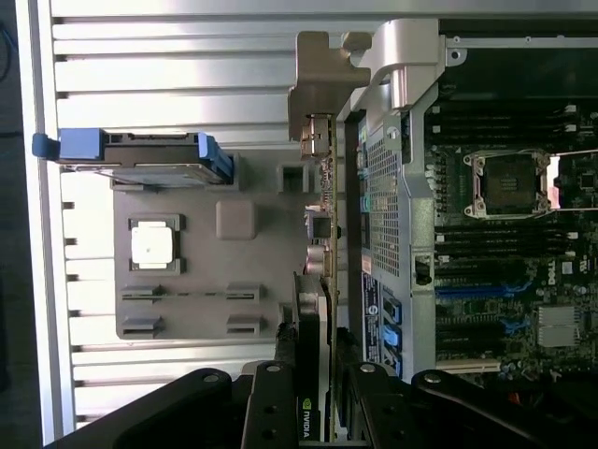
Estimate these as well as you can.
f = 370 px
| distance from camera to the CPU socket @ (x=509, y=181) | 40 cm |
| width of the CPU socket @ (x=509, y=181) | 8 cm |
